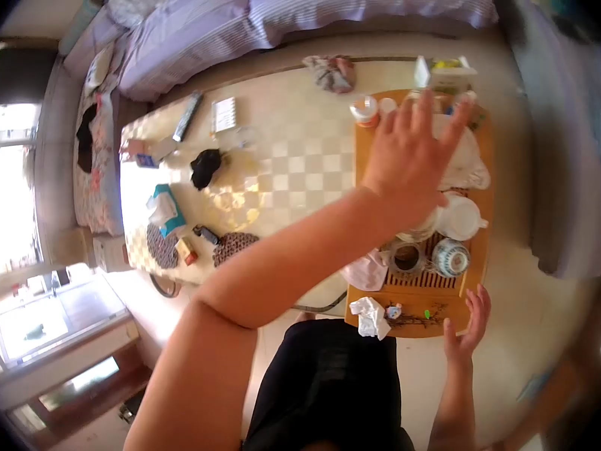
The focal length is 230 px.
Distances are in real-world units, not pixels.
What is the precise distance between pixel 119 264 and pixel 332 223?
163.9cm

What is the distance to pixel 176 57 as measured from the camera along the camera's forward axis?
0.81 meters

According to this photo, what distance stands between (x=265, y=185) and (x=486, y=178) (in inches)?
21.06

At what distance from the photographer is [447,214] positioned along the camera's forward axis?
1.121 ft

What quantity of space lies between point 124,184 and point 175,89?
0.72m

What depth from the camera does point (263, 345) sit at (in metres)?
1.28

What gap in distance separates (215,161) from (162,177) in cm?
30.8

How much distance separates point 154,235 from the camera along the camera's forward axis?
0.80 meters

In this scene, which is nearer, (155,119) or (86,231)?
(155,119)

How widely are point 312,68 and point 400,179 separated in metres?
0.50

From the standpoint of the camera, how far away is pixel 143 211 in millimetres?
810

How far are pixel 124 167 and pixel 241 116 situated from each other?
27.50 inches

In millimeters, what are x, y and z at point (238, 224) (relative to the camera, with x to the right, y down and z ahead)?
(-181, -4, 661)

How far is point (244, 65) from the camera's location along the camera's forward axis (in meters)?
1.01

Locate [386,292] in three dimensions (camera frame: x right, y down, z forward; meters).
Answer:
(0.200, 0.156, 0.492)

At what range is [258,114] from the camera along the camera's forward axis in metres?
0.58

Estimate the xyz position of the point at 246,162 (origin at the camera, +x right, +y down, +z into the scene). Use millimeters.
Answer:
(-152, -175, 620)

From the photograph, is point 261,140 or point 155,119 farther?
point 155,119

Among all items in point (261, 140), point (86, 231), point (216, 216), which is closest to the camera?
point (261, 140)

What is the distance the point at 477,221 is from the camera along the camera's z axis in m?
0.33

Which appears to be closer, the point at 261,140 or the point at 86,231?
the point at 261,140

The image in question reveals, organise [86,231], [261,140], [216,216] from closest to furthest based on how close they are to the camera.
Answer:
1. [261,140]
2. [216,216]
3. [86,231]

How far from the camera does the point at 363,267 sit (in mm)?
494
